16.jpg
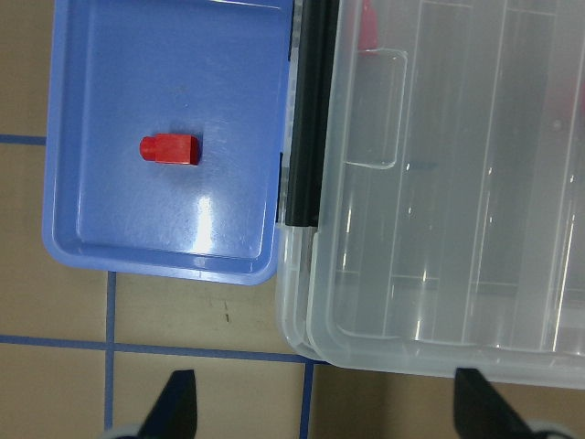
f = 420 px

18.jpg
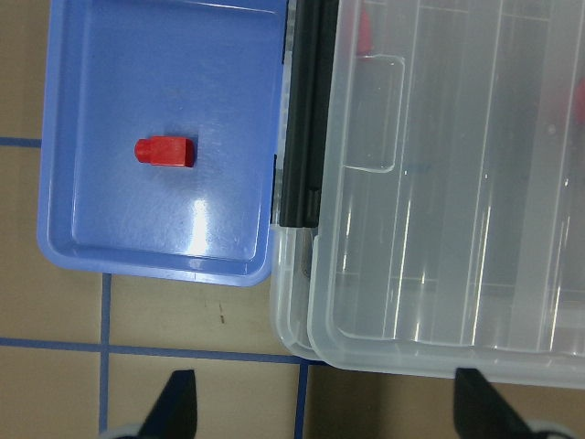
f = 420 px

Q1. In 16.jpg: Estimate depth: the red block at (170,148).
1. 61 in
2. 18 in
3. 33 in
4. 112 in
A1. 2

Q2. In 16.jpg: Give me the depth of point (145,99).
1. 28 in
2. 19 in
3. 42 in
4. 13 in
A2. 2

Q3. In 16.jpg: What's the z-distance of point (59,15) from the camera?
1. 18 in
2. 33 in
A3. 1

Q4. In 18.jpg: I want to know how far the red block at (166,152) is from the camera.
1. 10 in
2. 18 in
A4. 2

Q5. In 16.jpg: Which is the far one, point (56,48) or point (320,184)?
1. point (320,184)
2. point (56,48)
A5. 2

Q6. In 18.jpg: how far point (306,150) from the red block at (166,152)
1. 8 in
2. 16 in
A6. 1

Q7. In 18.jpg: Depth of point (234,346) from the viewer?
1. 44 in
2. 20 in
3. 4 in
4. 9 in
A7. 2

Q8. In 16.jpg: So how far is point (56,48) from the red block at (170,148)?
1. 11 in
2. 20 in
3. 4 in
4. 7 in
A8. 4

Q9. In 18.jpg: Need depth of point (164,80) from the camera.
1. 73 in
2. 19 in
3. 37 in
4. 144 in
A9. 2

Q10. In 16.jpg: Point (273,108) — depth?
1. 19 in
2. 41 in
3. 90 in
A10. 1

